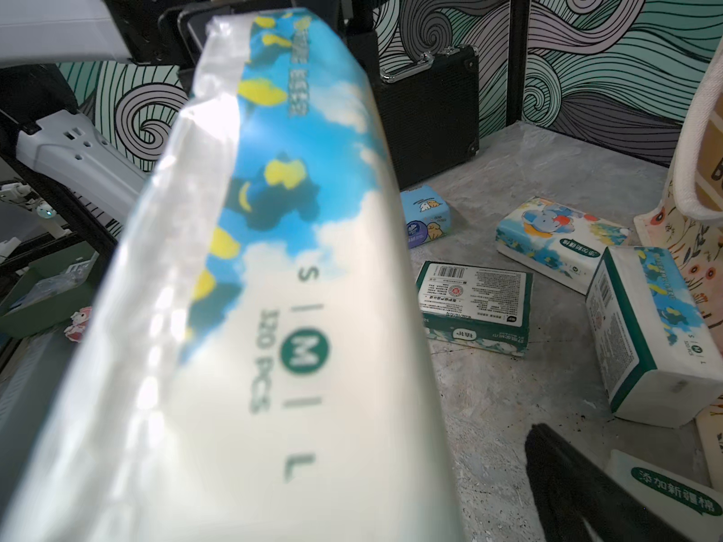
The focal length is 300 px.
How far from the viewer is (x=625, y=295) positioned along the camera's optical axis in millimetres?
287

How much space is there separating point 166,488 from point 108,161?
1.318ft

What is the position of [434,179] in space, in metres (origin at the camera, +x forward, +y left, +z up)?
(0.689, -0.167, 0.194)

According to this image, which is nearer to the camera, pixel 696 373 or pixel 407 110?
pixel 696 373

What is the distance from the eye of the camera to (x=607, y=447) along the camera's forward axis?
0.919ft

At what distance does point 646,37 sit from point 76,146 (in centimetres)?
84.7

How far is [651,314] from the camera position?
0.877 feet

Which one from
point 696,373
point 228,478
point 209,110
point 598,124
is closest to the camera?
point 228,478

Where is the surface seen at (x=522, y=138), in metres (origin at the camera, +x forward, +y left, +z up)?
(0.718, -0.386, 0.295)

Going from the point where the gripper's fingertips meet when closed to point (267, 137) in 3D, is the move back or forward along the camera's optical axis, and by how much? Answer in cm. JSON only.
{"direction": "back", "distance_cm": 2.0}

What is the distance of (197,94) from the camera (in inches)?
3.40

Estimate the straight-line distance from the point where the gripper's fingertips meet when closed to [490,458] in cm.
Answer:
26.7

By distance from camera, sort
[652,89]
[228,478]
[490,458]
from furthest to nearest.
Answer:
[652,89]
[490,458]
[228,478]

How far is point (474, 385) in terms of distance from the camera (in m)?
0.351

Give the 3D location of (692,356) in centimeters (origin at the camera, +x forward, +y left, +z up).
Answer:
(23.7, -26.5, -6.4)

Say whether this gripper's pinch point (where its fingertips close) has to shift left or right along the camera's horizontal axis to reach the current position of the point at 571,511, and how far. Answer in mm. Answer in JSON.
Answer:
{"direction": "right", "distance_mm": 52}

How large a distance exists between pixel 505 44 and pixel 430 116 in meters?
0.321

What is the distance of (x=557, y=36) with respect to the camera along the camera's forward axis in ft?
2.113

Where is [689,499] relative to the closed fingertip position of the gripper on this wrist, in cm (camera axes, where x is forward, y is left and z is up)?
(10.9, -22.2, -9.7)

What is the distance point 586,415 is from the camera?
302 millimetres

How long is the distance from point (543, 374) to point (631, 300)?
112 mm

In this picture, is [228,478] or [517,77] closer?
[228,478]

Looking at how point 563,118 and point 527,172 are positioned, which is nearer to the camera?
point 527,172

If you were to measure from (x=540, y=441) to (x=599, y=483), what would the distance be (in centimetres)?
2.1

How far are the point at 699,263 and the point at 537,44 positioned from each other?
606mm

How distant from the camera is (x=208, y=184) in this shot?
2.64 inches

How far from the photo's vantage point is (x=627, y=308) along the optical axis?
0.277 m
